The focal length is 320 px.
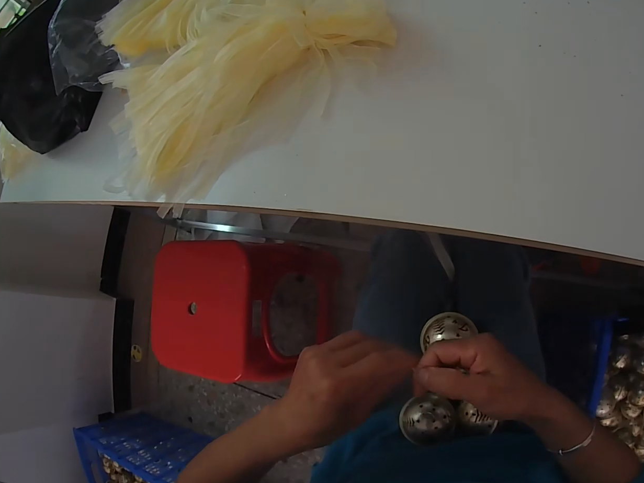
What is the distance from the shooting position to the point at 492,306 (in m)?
0.33

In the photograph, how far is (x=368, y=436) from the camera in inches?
12.24

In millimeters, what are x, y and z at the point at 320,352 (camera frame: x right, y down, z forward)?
(-3, 77, 215)

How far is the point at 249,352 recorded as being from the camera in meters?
0.57

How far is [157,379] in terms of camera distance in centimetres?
115.9

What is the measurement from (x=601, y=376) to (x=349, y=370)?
514mm

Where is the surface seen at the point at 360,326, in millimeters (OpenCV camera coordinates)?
(45, 103, 379)

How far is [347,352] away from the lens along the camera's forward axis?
8.28 inches

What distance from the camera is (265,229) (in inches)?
42.22

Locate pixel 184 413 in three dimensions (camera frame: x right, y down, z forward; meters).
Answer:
(-0.601, 0.668, 1.096)

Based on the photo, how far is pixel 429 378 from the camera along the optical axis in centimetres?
19.7

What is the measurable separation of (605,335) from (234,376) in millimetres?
691

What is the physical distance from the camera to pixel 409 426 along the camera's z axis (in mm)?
287

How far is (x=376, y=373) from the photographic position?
19.0cm
